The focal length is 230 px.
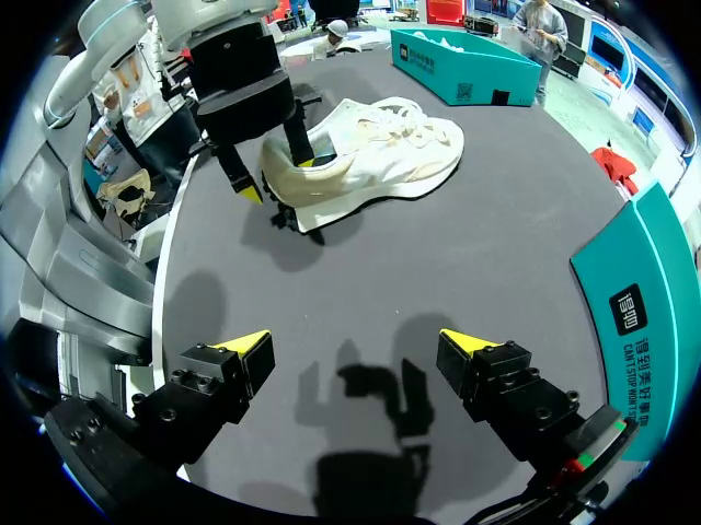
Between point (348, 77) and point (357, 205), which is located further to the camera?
point (348, 77)

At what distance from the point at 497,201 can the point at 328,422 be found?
351 millimetres

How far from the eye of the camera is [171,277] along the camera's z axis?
304 millimetres

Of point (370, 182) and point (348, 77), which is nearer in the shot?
point (370, 182)

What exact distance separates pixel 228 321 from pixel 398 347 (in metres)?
0.207

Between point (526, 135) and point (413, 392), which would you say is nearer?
point (413, 392)

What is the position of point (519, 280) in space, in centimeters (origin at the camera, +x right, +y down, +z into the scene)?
(20.1, 3.4, 22.6)

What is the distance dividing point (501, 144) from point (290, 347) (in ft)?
1.558

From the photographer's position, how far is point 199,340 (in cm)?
24.6

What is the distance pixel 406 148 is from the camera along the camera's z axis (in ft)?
0.824

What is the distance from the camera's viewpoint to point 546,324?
0.638 ft

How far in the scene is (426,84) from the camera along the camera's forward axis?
458 mm

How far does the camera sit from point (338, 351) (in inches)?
8.83

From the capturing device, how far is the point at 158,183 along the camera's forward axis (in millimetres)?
1708

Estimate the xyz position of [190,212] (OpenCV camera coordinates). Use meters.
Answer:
(-0.318, -0.078, 0.368)

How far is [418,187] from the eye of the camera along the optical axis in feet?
0.931

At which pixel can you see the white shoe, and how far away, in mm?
[383, 148], 238 mm

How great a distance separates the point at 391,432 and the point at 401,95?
24.48 inches
